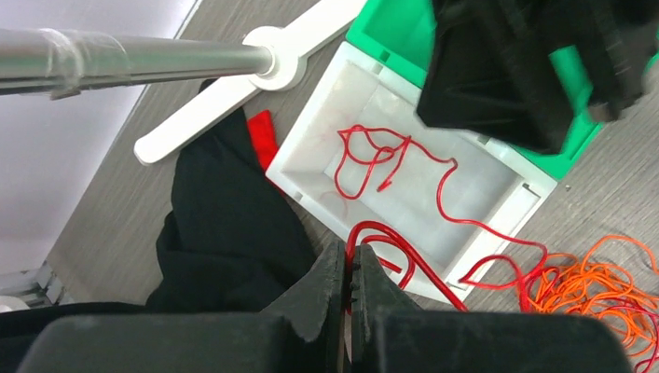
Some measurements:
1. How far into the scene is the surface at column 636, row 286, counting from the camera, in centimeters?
Estimated at 28.2cm.
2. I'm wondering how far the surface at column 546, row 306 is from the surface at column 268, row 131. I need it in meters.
roughly 0.292m
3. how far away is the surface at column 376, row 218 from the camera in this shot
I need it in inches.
The camera is 13.9in from the surface at column 376, row 218.
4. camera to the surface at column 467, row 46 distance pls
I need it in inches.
5.8in, roughly.
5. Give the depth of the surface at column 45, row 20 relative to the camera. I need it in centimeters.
I'd estimate 38.4cm.
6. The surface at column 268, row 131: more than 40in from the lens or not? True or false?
False
